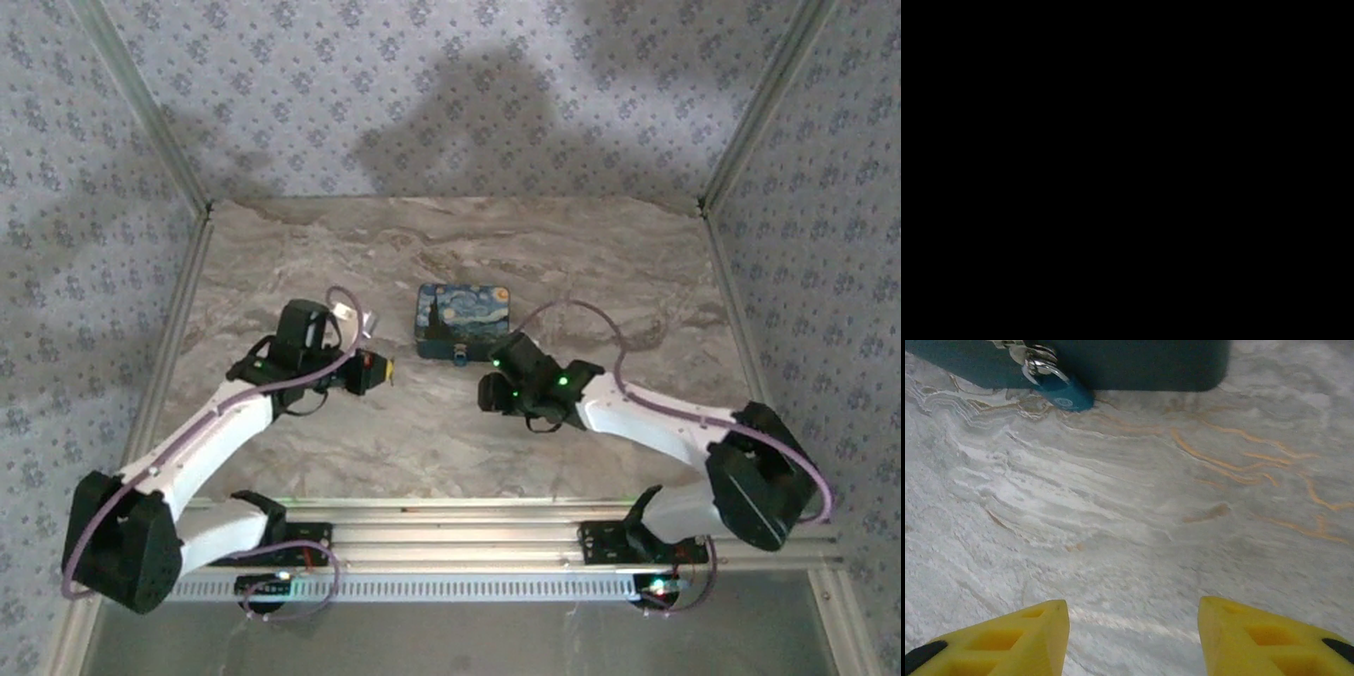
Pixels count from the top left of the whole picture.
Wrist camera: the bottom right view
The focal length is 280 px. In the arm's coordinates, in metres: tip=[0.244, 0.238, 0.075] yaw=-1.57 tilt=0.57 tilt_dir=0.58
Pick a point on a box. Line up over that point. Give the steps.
Box: at (1116, 363)
Spot straight below the gripper: (1169, 575)
Offset right in the image ≈ -0.015 m
Offset up in the image ≈ 0.103 m
Image right, in the arm's axes = (cos(yaw), sin(yaw)) = (cos(-1.57), sin(-1.57)) = (0.001, -1.000)
Image up, in the arm's axes = (-sin(yaw), cos(yaw)) = (1.000, 0.001)
Move = offset right × image right + offset up × image up = -0.015 × (0.001, -1.000) + 0.103 × (1.000, 0.001) = (0.103, 0.015) m
Goal = tip + move = (0.244, 0.238) + (0.103, 0.015) = (0.347, 0.253) m
Length of the move = √(0.103² + 0.015²) = 0.104 m
Lined up to begin with (within 0.02 m)? 0.104 ≥ 0.02, so no
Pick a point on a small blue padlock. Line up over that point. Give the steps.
Small blue padlock: at (1065, 393)
Spot straight below the gripper: (1169, 575)
Offset right in the image ≈ -0.048 m
Offset up in the image ≈ 0.098 m
Image right, in the arm's axes = (cos(yaw), sin(yaw)) = (cos(-1.57), sin(-1.57)) = (0.001, -1.000)
Image up, in the arm's axes = (-sin(yaw), cos(yaw)) = (1.000, 0.001)
Move = offset right × image right + offset up × image up = -0.048 × (0.001, -1.000) + 0.098 × (1.000, 0.001) = (0.098, 0.048) m
Goal = tip + move = (0.244, 0.238) + (0.098, 0.048) = (0.342, 0.286) m
Length of the move = √(0.098² + 0.048²) = 0.109 m
Lined up to begin with (within 0.02 m)? 0.109 ≥ 0.02, so no
